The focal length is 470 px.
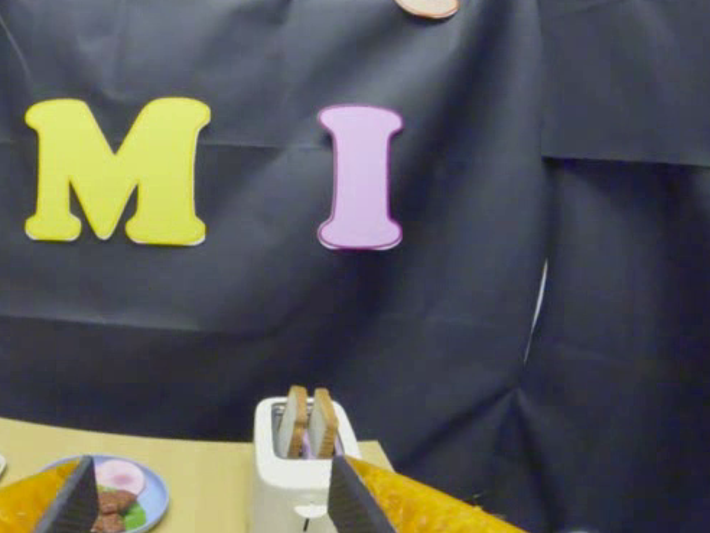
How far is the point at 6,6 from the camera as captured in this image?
23.48 inches

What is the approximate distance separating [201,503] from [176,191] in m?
0.595

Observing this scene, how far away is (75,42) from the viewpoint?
2.189 feet

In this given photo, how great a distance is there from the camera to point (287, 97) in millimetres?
812

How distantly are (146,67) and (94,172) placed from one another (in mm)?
251

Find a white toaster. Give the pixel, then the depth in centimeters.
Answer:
(295, 480), 44.0 centimeters

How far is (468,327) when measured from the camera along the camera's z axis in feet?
3.052

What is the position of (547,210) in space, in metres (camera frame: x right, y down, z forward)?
(0.414, -0.130, 0.914)

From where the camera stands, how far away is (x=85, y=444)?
24.27 inches

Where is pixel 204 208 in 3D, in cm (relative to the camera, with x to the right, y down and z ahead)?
(-26.4, -11.9, 78.8)

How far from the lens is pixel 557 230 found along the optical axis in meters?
0.897

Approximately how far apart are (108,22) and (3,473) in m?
0.941

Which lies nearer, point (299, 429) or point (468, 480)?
point (299, 429)

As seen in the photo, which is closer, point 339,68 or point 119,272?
point 119,272

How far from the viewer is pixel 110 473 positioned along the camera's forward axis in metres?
0.540

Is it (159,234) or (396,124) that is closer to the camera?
(159,234)

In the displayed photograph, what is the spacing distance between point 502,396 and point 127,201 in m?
0.887

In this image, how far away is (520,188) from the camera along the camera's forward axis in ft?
2.966
